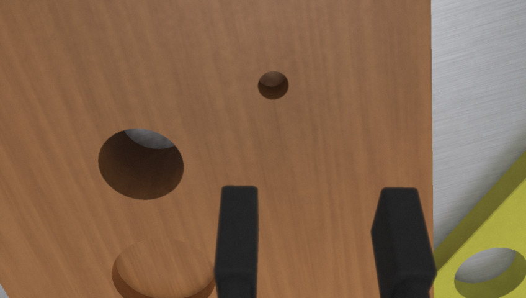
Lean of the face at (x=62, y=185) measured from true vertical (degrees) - 90 degrees
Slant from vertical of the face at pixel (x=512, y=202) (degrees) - 90 degrees
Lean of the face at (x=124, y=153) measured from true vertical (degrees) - 0 degrees
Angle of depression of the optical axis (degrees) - 59 degrees
